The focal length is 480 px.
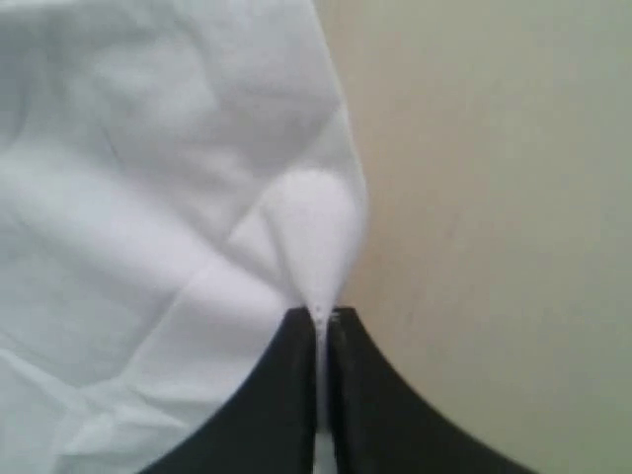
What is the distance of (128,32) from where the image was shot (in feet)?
0.426

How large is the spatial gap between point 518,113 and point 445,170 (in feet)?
0.070

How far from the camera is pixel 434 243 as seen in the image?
130 millimetres

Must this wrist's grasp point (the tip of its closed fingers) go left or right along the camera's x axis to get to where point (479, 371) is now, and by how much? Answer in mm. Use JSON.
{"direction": "right", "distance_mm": 44}

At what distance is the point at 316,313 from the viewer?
11.2cm

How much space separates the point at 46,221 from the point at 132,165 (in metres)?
0.036

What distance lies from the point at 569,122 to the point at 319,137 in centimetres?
6.0

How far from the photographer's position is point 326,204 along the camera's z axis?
13.4cm

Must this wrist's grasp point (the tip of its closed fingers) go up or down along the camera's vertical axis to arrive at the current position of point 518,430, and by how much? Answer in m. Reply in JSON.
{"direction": "down", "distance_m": 0.029}

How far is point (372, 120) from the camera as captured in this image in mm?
126

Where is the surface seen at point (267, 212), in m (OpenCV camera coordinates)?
(-0.013, -0.001, 0.138)

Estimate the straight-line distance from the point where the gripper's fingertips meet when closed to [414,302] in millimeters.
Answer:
32

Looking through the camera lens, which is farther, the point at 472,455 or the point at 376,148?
the point at 376,148

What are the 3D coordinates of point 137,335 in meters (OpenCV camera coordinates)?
(-0.058, 0.039, 0.160)

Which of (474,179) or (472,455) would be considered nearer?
(472,455)

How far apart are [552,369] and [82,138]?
147 mm

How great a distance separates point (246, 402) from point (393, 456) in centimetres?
2.6

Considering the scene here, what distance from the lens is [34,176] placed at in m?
0.152

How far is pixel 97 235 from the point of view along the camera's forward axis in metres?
0.151

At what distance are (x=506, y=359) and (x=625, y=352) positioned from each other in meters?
0.028

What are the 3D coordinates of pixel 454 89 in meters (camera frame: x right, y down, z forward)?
(0.034, -0.030, 0.118)

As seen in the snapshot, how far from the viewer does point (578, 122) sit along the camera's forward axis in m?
0.113

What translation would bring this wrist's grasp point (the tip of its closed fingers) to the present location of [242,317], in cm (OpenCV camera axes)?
(-2.3, -0.1, 2.6)

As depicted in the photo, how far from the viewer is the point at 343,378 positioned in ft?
0.276

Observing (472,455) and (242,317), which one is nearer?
(472,455)
